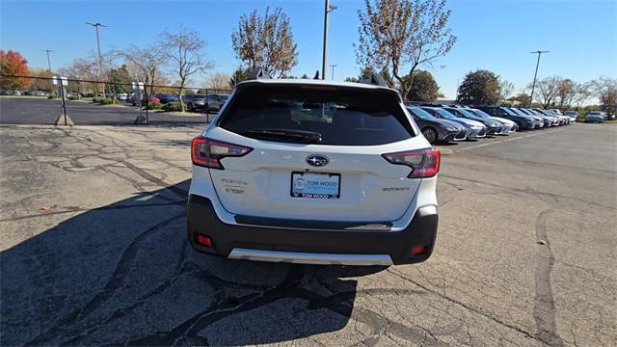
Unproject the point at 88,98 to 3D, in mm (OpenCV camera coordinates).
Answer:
(-43054, -14602, 65625)

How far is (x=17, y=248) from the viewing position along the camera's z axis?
135 inches

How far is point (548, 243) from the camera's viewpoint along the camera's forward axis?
4.24m

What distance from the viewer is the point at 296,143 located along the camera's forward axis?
7.84ft

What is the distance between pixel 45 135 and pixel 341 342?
1291 centimetres

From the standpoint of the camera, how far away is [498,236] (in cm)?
439

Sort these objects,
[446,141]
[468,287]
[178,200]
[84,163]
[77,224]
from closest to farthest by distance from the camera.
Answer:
[468,287] → [77,224] → [178,200] → [84,163] → [446,141]

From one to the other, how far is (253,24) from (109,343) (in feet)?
53.4

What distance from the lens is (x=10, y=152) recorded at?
8.15 m

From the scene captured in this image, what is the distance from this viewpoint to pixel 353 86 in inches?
107

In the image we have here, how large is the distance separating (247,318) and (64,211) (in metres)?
3.47

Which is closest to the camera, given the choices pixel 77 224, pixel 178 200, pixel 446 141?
pixel 77 224

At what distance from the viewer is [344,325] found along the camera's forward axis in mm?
2512

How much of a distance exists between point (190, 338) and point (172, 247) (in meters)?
1.49

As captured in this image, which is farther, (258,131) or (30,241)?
(30,241)

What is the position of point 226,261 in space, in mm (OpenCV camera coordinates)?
(-823, 880, 3352)

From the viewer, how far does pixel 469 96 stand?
65938 mm

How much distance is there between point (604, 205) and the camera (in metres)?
6.20

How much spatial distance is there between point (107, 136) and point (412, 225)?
12.4m

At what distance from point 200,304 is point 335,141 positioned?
65.7 inches

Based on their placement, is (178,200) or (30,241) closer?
(30,241)

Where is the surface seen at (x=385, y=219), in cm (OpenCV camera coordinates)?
(56, 34, 247)

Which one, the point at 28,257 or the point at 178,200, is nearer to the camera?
the point at 28,257
